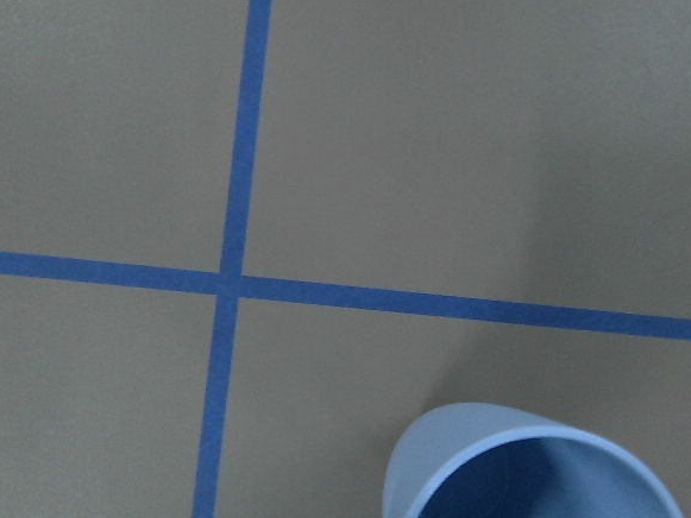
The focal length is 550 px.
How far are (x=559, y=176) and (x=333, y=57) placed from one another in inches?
4.62

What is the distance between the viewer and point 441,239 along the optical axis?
25.4cm

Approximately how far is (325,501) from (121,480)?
9.2 centimetres

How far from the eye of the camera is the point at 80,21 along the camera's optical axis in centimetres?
24.6

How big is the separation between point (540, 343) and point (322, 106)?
14.9cm

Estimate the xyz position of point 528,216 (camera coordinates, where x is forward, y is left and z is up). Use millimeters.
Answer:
(255, -85, 20)

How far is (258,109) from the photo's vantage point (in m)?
0.250

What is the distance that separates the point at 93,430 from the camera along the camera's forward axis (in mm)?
248

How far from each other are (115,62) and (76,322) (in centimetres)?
11.7

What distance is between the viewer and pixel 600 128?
256 millimetres

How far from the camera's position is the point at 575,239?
25.6 cm

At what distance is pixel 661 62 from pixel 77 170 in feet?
0.894

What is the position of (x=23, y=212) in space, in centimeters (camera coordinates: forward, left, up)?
(24.6, 14.2, 2.1)

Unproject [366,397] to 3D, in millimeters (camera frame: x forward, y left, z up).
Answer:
(253, -10, -64)

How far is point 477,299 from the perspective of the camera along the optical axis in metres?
0.254

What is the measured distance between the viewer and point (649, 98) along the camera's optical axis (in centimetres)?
25.7

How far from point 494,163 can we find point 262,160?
106 millimetres

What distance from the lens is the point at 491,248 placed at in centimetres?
25.5
